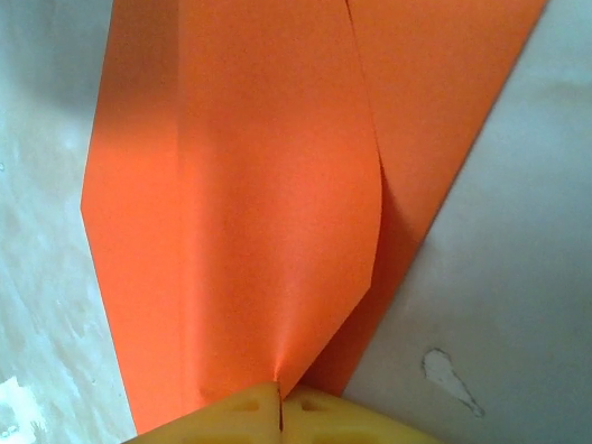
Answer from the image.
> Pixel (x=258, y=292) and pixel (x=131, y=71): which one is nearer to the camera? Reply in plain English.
Between pixel (x=258, y=292) and pixel (x=131, y=71), the one closer to the camera is pixel (x=258, y=292).
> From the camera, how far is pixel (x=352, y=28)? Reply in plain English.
From the lens, pixel (x=352, y=28) is about 7.1 centimetres away.
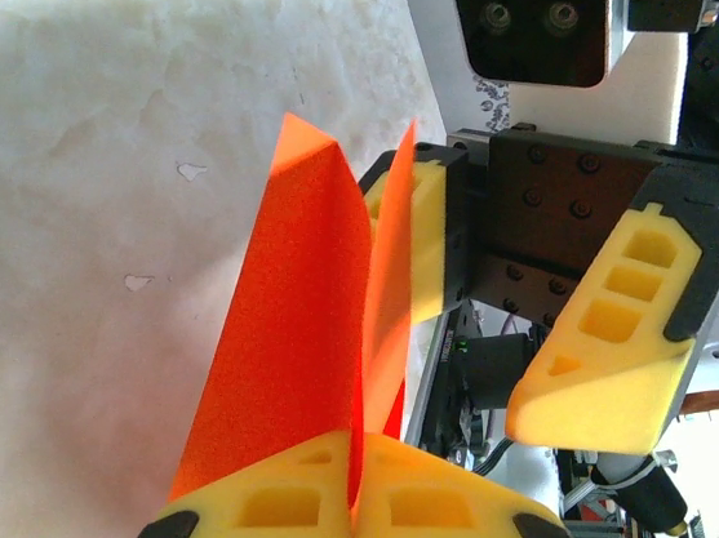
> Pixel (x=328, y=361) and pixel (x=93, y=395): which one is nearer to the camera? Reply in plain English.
Between pixel (x=328, y=361) and pixel (x=93, y=395), the one closer to the camera is pixel (x=328, y=361).
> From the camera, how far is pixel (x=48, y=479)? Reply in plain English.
From the lens, pixel (x=48, y=479) is about 12.5 centimetres away.
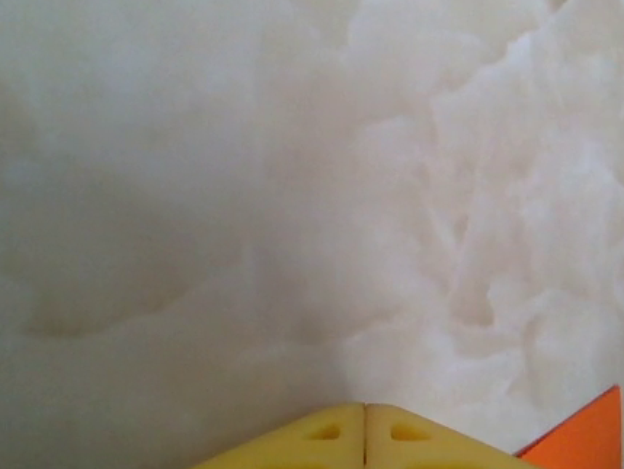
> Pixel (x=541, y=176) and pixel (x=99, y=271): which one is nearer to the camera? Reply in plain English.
Between pixel (x=541, y=176) and pixel (x=99, y=271), the one closer to the camera is pixel (x=99, y=271).
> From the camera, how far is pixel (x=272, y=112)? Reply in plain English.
From the lens, pixel (x=272, y=112) is about 8.6 centimetres away.
